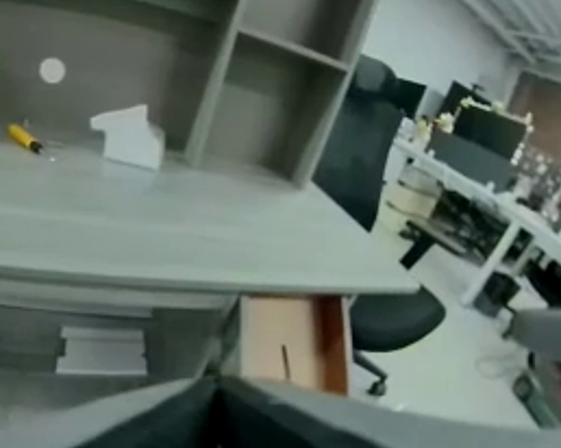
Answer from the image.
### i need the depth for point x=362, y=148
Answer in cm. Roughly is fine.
Roughly 125 cm

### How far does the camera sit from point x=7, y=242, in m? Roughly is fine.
Roughly 0.26 m

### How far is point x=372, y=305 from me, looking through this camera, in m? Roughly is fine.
Roughly 0.97 m

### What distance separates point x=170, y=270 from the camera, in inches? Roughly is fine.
Roughly 13 in

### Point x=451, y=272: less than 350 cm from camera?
Yes

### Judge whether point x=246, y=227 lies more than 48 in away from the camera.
No

